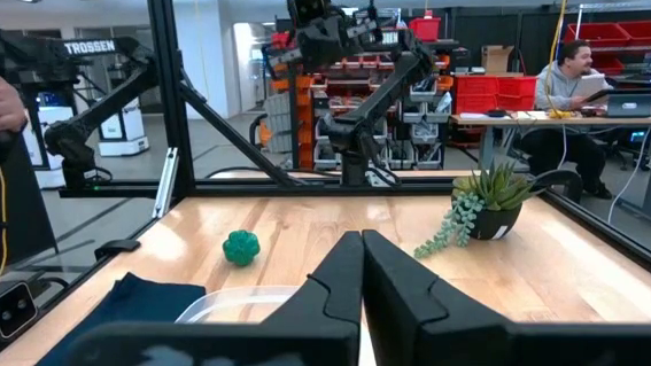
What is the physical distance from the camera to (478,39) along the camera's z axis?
3.613 meters

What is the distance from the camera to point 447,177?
775 millimetres

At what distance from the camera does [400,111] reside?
210.0 cm

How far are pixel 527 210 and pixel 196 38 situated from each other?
14.301 feet

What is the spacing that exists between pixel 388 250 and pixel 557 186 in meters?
0.747

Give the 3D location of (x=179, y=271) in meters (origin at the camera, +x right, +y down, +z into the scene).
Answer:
(-0.184, 0.112, 0.467)

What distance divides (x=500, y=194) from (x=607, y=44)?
4.090 m

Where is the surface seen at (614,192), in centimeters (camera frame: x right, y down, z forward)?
(215.3, 6.8, 275.5)

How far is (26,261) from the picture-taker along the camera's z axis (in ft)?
6.252

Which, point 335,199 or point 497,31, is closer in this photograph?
point 335,199

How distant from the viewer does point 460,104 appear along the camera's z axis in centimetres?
219.3

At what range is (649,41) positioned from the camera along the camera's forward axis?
11.299 feet

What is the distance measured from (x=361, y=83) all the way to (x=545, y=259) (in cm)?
186.2

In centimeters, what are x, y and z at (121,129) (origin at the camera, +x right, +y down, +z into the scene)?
(-193.0, -51.0, 346.9)

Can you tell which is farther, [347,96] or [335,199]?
[347,96]

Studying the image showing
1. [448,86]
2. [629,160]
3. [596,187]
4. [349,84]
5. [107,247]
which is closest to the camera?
[107,247]

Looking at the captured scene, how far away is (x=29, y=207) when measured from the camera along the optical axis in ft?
6.337

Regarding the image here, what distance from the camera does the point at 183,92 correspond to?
0.687 meters

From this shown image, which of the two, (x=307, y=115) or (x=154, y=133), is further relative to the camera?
(x=154, y=133)

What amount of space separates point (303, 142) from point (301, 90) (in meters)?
0.342

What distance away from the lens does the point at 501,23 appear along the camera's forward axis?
358.1 cm

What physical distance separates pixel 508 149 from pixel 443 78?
0.814m

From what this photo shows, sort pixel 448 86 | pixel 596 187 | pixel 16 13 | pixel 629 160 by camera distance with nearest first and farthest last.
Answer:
pixel 448 86 < pixel 596 187 < pixel 629 160 < pixel 16 13
